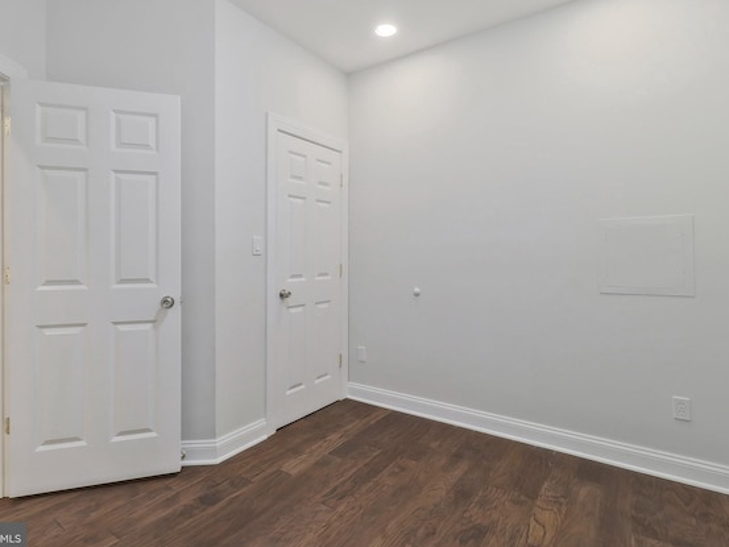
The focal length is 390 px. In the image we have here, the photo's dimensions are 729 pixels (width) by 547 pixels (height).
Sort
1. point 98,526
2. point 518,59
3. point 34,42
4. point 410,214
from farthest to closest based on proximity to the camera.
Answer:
point 410,214 > point 518,59 > point 34,42 > point 98,526

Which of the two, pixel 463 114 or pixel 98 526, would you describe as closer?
pixel 98 526

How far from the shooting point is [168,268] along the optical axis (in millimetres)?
2097

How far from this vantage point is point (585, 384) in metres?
2.40

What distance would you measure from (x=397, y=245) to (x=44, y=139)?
2231 millimetres

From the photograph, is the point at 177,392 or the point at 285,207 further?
the point at 285,207

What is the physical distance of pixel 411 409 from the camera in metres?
3.06

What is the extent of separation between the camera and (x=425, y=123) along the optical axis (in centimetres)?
294

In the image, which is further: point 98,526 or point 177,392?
point 177,392

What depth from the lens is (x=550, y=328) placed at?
251 centimetres

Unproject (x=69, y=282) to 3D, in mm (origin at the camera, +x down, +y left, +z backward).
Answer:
(46, 1467, -1929)

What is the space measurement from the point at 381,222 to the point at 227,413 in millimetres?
1781

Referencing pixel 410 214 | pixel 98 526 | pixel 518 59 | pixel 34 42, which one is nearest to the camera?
pixel 98 526

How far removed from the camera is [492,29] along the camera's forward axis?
2.66 metres

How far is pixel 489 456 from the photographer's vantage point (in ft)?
7.85

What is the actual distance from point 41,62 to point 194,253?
1254mm

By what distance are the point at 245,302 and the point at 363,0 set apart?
1.98m

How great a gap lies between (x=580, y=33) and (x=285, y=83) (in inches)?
74.2

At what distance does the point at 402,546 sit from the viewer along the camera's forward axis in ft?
5.38

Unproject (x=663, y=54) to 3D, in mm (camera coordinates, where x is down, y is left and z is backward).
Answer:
(-1178, -1609, -2145)

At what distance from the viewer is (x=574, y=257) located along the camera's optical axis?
7.94 ft

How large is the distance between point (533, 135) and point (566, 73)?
1.27 feet

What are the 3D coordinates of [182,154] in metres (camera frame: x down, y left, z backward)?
(-0.68, 1.04, -2.23)
